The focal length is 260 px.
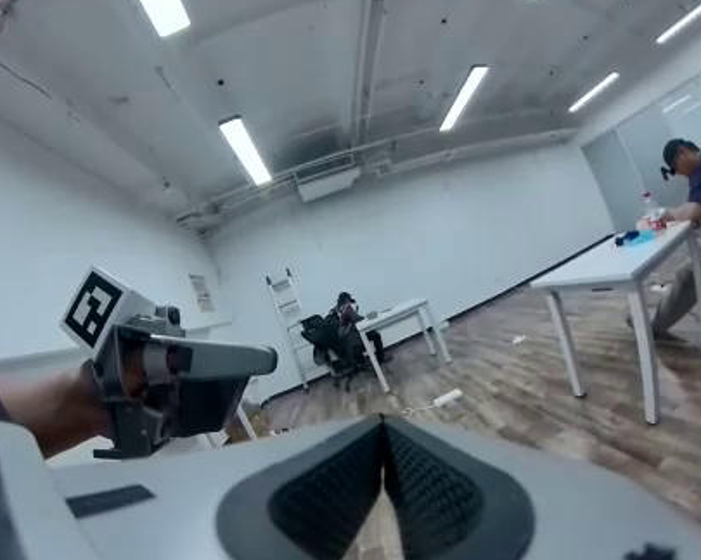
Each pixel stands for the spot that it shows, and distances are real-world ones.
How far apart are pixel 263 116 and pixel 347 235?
2.190 m

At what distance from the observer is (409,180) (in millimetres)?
4417

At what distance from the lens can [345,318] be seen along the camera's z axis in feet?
11.442

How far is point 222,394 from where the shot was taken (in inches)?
8.91

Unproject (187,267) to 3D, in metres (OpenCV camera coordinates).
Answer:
(-2.305, -0.190, 3.463)

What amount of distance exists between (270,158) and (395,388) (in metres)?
3.521

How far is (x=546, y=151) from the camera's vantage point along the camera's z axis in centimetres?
442.8

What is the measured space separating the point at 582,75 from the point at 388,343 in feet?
21.673

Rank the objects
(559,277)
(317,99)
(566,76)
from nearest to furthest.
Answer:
(559,277), (317,99), (566,76)

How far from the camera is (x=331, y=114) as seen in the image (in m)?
3.222

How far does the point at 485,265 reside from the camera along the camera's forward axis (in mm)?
4228

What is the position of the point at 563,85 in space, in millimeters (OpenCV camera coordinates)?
(4284, -4215, 3618)

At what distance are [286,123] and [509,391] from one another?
12.398 ft

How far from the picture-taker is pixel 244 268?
14.197 feet

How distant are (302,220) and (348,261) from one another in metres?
1.075

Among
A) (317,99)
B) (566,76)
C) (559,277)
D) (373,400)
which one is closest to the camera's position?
(559,277)

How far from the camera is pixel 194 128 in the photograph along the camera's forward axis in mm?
2462

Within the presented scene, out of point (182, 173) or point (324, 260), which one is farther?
point (324, 260)

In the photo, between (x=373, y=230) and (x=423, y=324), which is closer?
(x=423, y=324)

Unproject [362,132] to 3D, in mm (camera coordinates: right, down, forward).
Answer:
(138, -2288, 3730)

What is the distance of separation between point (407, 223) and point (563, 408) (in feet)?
12.095

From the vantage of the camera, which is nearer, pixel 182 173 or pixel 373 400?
pixel 373 400

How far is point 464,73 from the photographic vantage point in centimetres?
315.3
